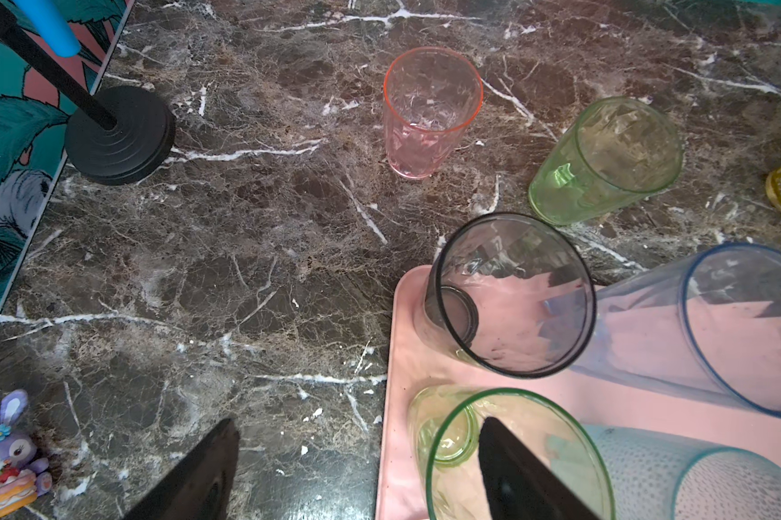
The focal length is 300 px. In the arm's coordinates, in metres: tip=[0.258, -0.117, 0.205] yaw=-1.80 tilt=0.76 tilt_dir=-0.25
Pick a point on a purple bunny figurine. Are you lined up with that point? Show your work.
Purple bunny figurine: at (2, 467)
Spot straight below the gripper: (347, 386)
Offset right in the image ≈ -0.272 m
Offset up in the image ≈ -0.051 m
Image right, in the arm's axes = (cos(yaw), sin(yaw)) = (cos(-1.80), sin(-1.80)) = (-0.227, -0.974)
Image up, in the arm's axes = (-sin(yaw), cos(yaw)) = (0.974, -0.227)
Move = offset right * image right + offset up * image up = -0.272 * (-0.227, -0.974) + (-0.051) * (0.974, -0.227) = (0.012, 0.277) m
Target = tip + move = (0.258, -0.117) + (0.012, 0.277) = (0.270, 0.160) m
Distance to move = sqrt(0.012^2 + 0.277^2) = 0.277 m
Lined up (within 0.02 m)? 0.277 >= 0.02, so no
